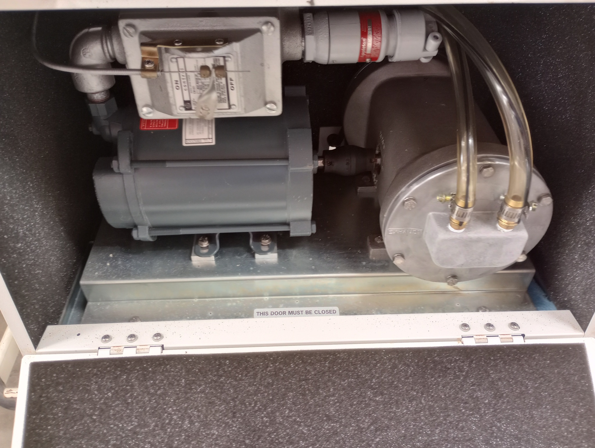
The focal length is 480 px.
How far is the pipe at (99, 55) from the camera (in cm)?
45.9
